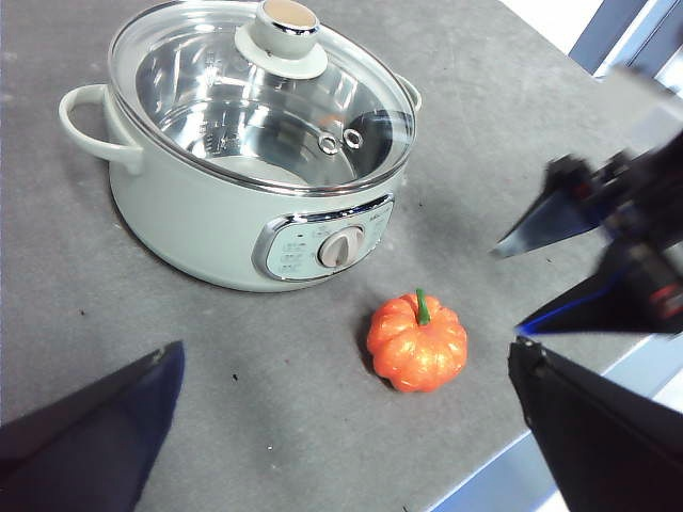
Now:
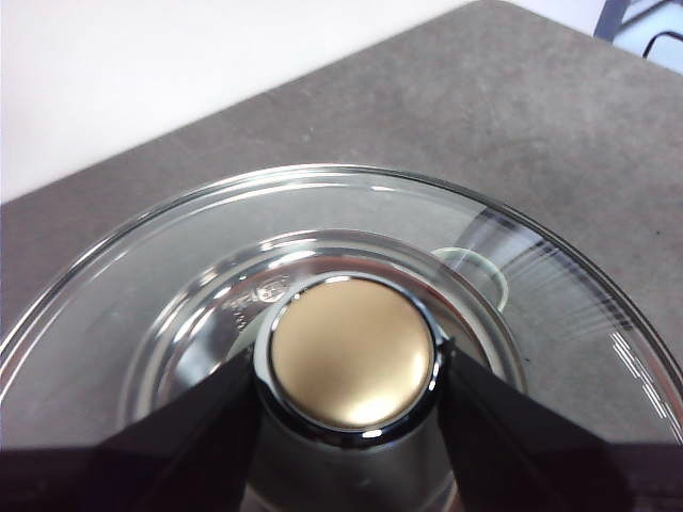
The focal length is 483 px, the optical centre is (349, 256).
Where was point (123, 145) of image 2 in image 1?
out of view
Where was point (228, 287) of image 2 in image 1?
out of view
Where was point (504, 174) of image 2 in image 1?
[446, 97]
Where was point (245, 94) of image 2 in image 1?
out of view
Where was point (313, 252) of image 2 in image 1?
out of view
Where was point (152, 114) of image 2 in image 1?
out of view
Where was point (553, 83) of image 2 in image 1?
[506, 58]
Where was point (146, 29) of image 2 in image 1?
out of view
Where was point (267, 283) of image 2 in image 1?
out of view
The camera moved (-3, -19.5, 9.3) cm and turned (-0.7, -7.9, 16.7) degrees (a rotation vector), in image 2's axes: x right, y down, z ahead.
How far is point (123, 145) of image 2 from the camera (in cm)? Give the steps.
In image 1: out of view, so can't triangulate
Estimated depth ~ 65.0 cm
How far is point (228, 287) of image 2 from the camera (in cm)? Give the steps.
In image 1: out of view, so can't triangulate
Estimated depth ~ 19.0 cm
